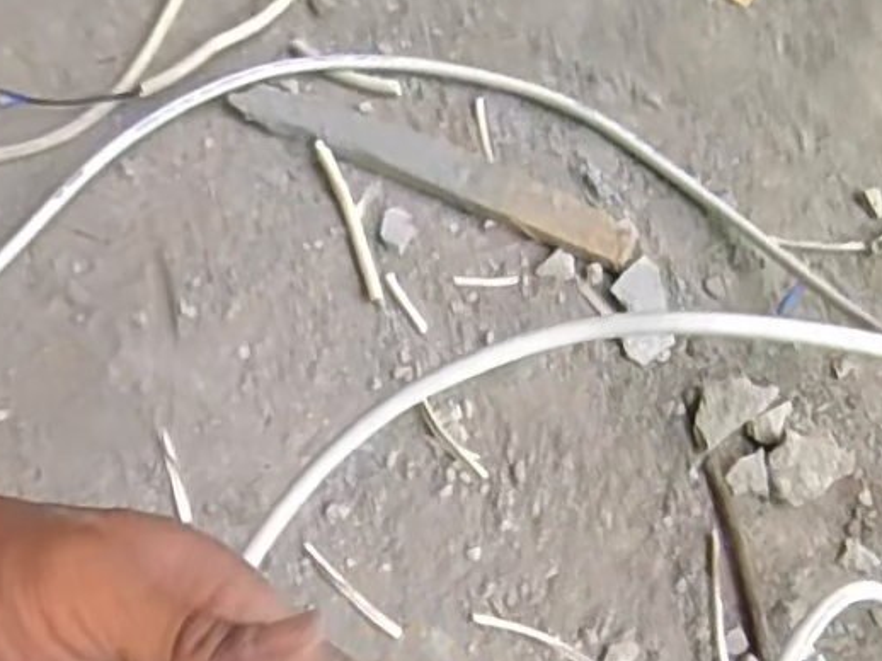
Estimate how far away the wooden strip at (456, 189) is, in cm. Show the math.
Edges: (238, 92), (636, 254)
True size ~ 26.1 cm
Size in pixels = sqrt((636 - 238)**2 + (254 - 92)**2) = 430 px
Focal length ~ 980 px
Depth = focal length * true size / size in pixels = 980 * 26.1 / 430 = 59.5 cm
